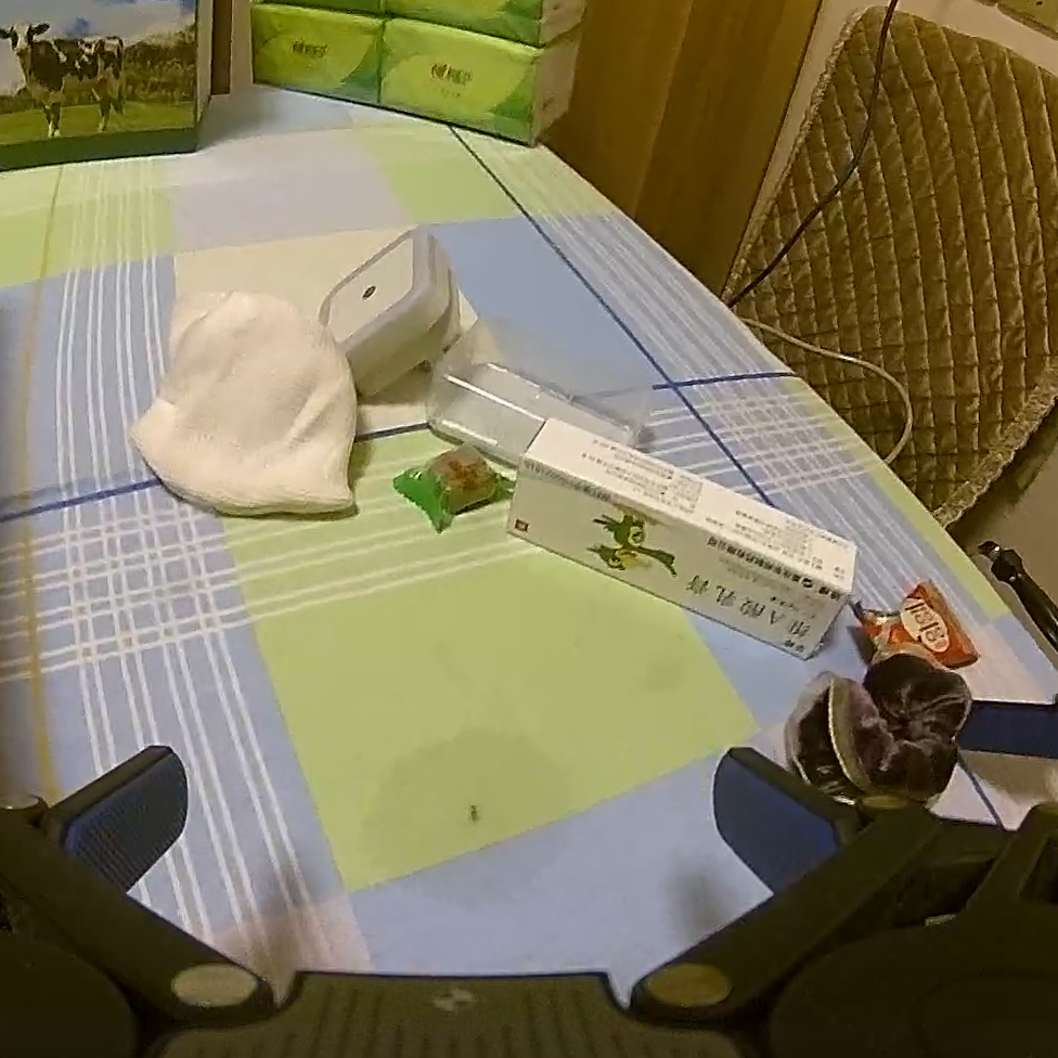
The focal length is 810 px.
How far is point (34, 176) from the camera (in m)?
0.461
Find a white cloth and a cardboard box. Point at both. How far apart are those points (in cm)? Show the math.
White cloth: at (247, 428), depth: about 29.0 cm
Cardboard box: at (596, 502), depth: about 27.8 cm
Offset across the image: about 12.9 cm
Depth offset = 29.0 - 27.8 = 1.2 cm
Straight-line distance = sqrt(offset across the image^2 + depth offset^2) = sqrt(12.9^2 + 1.2^2) = 13.0 cm
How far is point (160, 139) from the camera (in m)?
0.483
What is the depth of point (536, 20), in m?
0.480
